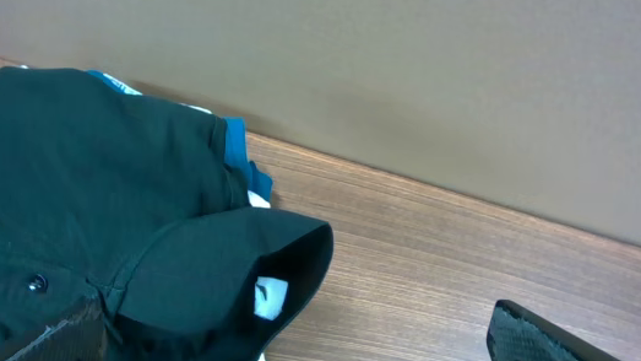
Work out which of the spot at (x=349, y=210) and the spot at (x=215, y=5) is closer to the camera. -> the spot at (x=215, y=5)
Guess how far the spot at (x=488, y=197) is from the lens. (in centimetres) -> ~53.6 cm
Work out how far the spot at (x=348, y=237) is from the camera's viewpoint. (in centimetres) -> ~46.0 cm
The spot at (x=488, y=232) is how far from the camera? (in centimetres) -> ~51.8 cm
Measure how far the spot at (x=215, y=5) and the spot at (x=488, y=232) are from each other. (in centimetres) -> ~41.6 cm
